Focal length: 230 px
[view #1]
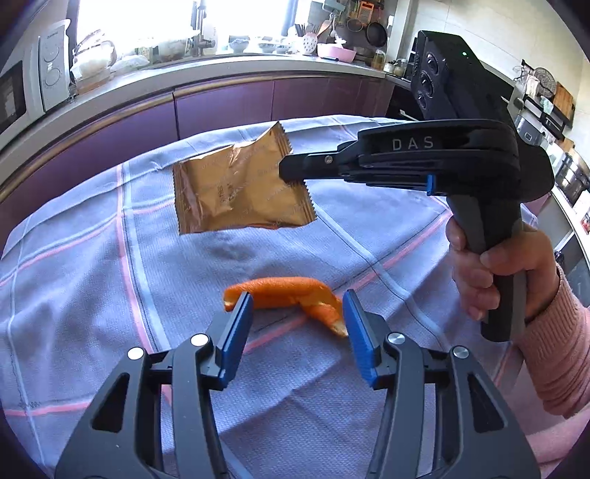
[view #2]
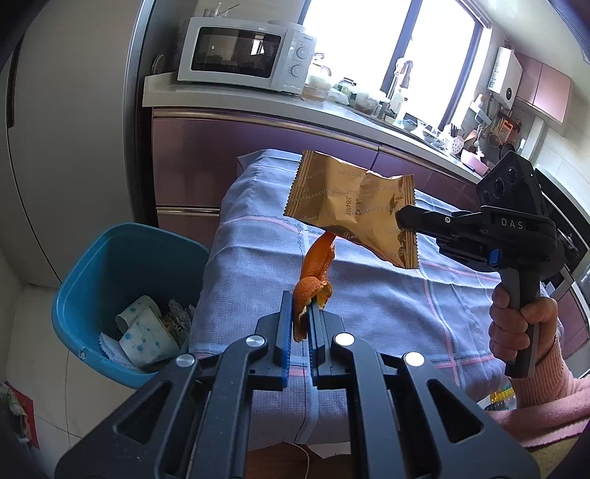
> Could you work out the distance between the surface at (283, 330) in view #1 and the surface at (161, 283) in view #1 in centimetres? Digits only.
8.7
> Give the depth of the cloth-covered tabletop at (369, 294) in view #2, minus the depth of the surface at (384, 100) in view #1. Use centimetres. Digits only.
-108.2
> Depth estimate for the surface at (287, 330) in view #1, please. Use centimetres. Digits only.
12.7
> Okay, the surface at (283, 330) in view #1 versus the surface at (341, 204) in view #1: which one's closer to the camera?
surface at (283, 330) in view #1
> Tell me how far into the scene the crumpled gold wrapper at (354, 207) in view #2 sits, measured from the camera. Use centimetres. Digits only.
19.7
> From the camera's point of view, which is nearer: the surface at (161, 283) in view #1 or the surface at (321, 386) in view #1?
surface at (321, 386) in view #1
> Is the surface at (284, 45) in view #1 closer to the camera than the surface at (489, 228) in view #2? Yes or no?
No
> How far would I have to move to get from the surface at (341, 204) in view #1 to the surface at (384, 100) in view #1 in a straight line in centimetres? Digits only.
154.1
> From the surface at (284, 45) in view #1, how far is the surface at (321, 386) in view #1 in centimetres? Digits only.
145.1
